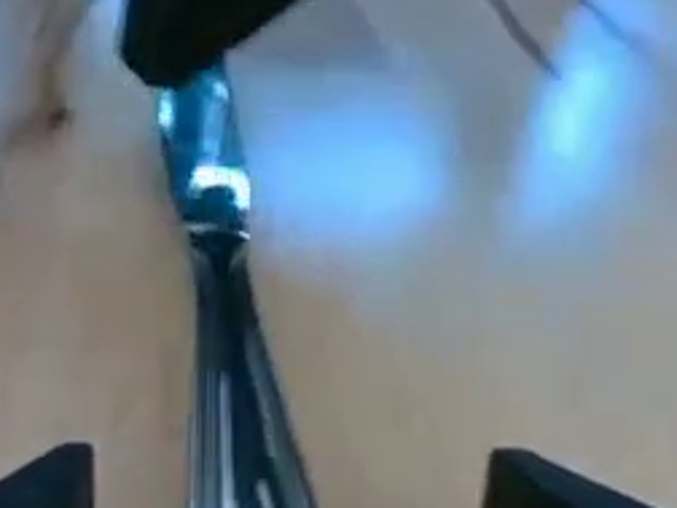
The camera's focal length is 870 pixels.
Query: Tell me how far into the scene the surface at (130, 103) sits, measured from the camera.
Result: 0.223 m.
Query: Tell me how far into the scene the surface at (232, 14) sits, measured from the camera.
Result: 0.183 m.
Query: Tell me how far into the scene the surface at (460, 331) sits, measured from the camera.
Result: 0.156 m.
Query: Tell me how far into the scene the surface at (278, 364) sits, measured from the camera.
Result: 0.143 m.
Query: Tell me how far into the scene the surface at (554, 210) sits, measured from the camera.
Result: 0.197 m.
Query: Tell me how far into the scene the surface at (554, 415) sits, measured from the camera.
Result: 0.140 m.
